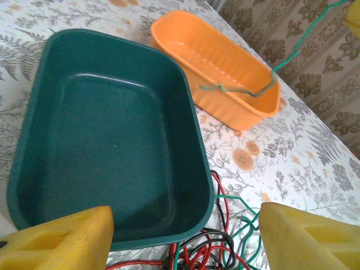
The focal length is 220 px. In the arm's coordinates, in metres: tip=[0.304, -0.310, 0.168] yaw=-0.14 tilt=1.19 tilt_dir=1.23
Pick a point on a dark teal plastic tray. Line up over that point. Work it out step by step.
Dark teal plastic tray: at (102, 141)
Where the gripper would land: (135, 253)
Error right in the image ≈ -0.041 m
Error up in the image ≈ 0.127 m
Image right, in the arm's axes = (cos(yaw), sin(yaw)) = (cos(-0.14), sin(-0.14)) = (0.990, -0.140)
Image up, in the arm's axes = (-sin(yaw), cos(yaw)) = (0.140, 0.990)
Move = error right × image right + error up × image up = -0.041 × (0.990, -0.140) + 0.127 × (0.140, 0.990) = (-0.023, 0.131) m
Target = tip + move = (0.304, -0.310) + (-0.023, 0.131) = (0.281, -0.179) m
Length of the move = √((-0.023)² + 0.131²) = 0.133 m
Lined up before the move (within 0.02 m)? 0.133 ≥ 0.02, so no
